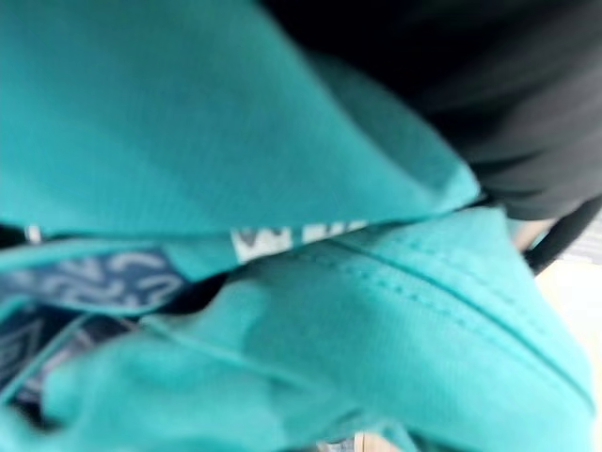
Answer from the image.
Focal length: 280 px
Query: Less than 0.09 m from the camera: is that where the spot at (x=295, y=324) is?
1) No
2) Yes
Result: 2)
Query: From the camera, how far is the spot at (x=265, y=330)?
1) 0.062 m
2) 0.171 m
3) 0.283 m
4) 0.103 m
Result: 1)
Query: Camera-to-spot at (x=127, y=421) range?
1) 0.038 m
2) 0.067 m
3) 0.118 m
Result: 2)
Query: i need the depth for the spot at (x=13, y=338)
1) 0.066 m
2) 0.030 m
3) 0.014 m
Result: 1)
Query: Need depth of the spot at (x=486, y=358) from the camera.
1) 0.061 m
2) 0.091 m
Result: 1)
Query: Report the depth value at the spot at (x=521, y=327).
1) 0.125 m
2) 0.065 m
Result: 2)
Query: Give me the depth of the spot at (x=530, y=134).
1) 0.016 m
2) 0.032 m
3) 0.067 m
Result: 3)
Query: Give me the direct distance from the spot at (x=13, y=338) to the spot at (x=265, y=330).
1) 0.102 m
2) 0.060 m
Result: 2)
